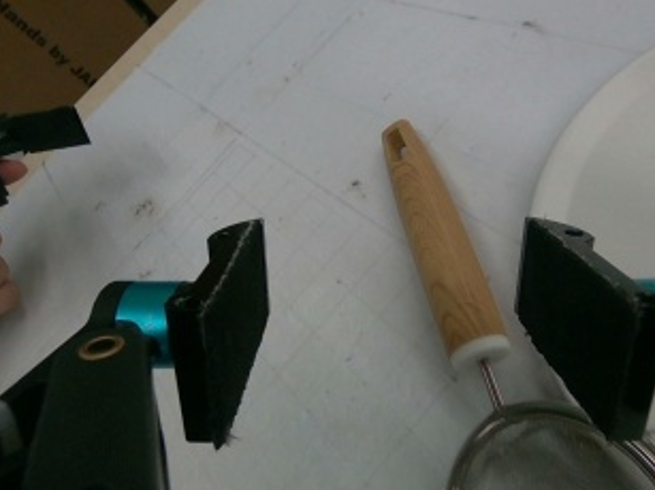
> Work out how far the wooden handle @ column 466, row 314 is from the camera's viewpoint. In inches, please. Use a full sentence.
The wooden handle @ column 466, row 314 lies at roughly 6.0 inches from the camera.
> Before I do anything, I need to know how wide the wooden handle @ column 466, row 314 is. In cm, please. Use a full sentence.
The estimated width of the wooden handle @ column 466, row 314 is 2.1 centimeters.
